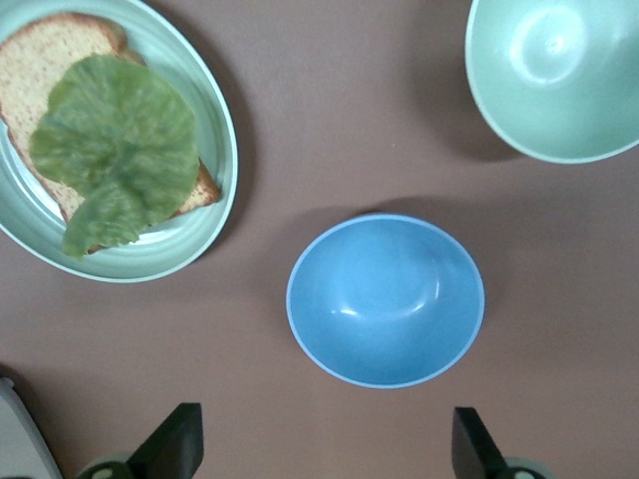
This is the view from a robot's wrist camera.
the blue bowl seen at (387,302) along-axis offset from the jaw tips: 7.2 inches
lateral move to align with the blue bowl seen at (387,302): right by 1.4 inches
wrist frame vert delta from the gripper's centerline to the blue bowl seen at (387,302): up by 0.7 inches
